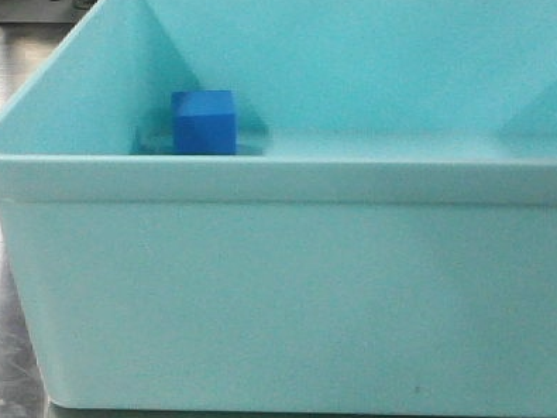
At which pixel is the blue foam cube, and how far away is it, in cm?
(205, 122), 37.8 cm
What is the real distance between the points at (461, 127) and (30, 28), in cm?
42.1
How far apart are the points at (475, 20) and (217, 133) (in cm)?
16.7
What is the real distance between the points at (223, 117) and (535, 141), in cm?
19.4
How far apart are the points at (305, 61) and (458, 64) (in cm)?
9.2
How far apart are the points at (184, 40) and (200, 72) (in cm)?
2.3
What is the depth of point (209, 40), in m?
0.420
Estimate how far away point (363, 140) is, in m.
0.428
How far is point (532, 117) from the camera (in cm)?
42.9
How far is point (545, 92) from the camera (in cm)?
42.4
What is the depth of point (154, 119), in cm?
43.4
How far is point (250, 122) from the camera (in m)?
0.438
